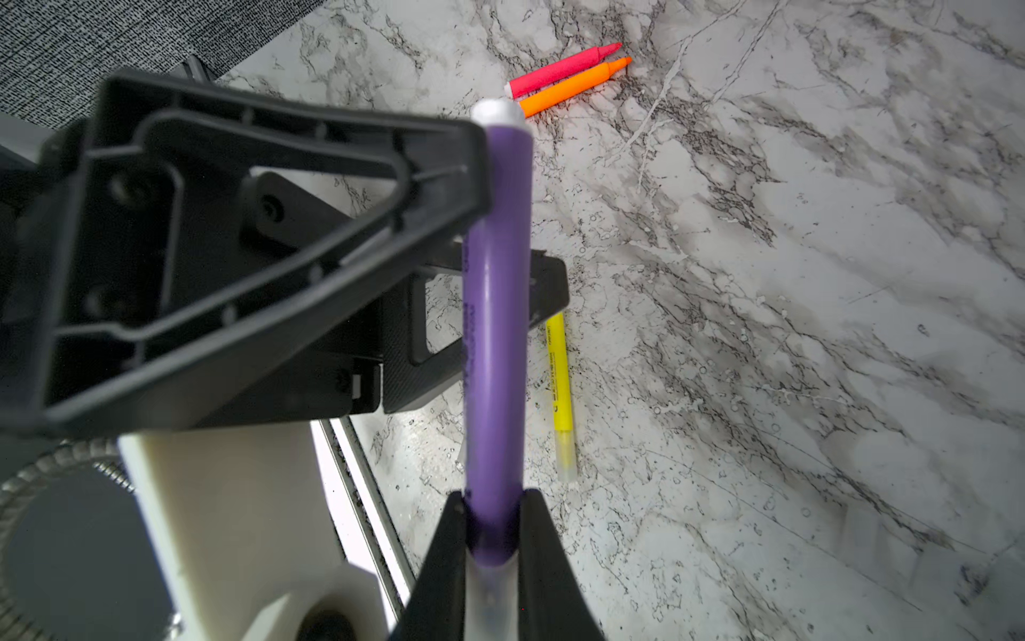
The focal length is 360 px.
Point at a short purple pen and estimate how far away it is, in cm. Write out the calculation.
Location: (496, 248)
Edge pixels: (489, 566), (500, 99)
Size in pixels = √((500 − 489)² + (566 − 99)²) = 467 px
Actual size ≈ 9.3 cm
Distance = focal length × actual size / size in pixels = 360 × 9.3 / 467 = 7.2 cm
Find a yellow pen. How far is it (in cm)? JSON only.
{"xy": [560, 357], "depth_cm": 29.2}
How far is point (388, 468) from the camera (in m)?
0.308
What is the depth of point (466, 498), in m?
0.083
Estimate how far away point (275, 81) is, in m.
0.448
